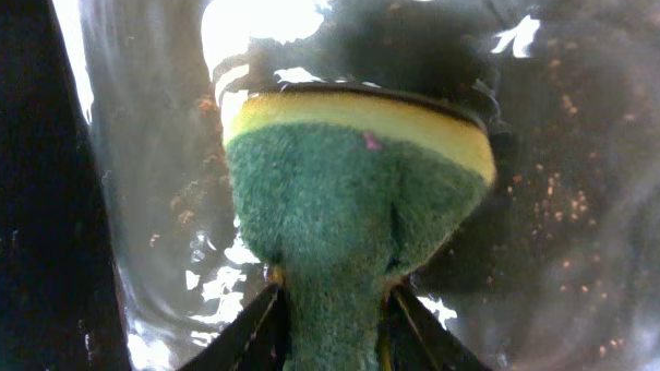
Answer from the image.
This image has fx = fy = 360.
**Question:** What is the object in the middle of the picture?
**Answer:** It is a green and yellow sponge.

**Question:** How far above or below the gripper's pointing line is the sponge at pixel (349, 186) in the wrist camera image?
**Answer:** 1.3 inches up

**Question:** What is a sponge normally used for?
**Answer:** Scrubbing and cleaning surfaces.

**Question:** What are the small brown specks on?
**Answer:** The brown specks are on the shiny, wet-looking surface.

